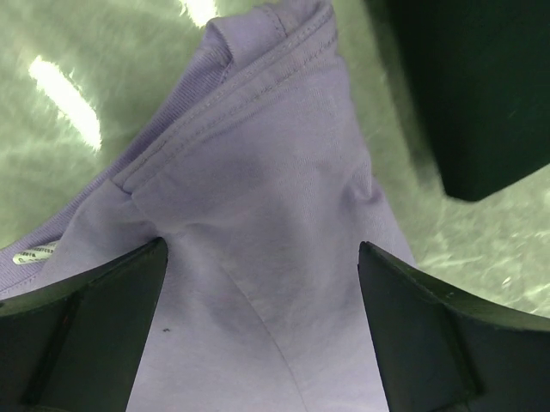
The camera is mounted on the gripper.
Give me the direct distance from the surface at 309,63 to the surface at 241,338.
13.6 centimeters or so.
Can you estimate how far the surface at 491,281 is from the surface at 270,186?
The distance is about 16.2 centimeters.
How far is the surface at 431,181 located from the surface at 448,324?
About 11.3 centimeters apart.
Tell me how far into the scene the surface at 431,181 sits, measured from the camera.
Somewhere near 16.9 centimeters.
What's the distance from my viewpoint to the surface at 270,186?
The surface at 270,186 sits about 14.1 centimeters away.
